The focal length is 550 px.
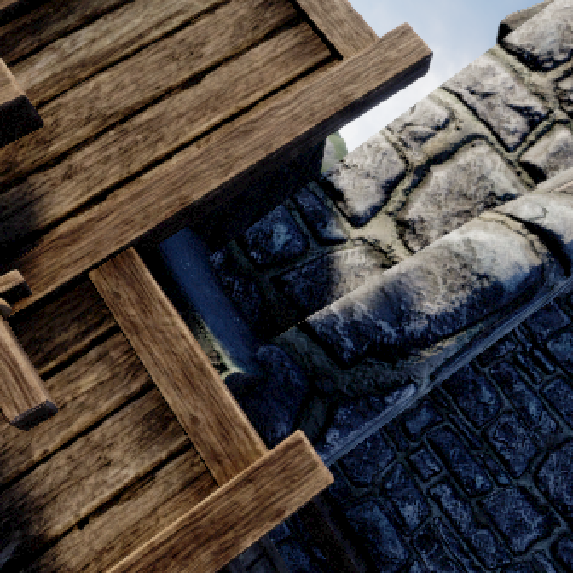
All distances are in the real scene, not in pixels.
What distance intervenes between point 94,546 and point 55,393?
446 mm

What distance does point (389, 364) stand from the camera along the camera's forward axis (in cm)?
200

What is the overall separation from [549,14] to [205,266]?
2.02 m

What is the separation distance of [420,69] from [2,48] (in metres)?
1.49

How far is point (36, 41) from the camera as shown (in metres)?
2.01

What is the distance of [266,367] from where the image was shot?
2122mm

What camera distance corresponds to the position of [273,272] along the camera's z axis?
2517mm

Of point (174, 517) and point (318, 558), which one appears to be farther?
point (318, 558)

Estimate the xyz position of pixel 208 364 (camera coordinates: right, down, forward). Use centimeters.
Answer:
(-22, 23, 165)

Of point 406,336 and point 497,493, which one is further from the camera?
point 497,493

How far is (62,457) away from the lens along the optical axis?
1.64 metres

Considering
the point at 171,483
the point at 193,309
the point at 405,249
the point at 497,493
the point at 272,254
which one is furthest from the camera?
the point at 497,493

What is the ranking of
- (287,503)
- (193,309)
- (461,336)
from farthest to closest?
(461,336)
(193,309)
(287,503)

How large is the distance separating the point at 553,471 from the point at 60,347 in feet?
17.8

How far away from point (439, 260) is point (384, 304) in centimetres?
27

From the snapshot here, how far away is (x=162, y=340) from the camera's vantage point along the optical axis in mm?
1671

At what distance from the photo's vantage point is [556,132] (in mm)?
2318

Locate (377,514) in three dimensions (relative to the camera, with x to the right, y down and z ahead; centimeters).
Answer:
(100, 244, 590)

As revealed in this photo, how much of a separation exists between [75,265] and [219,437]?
2.24 feet

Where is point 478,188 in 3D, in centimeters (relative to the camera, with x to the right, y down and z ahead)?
(86, -44, 236)

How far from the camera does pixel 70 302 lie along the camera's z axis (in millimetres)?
1757

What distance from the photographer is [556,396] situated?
223 inches
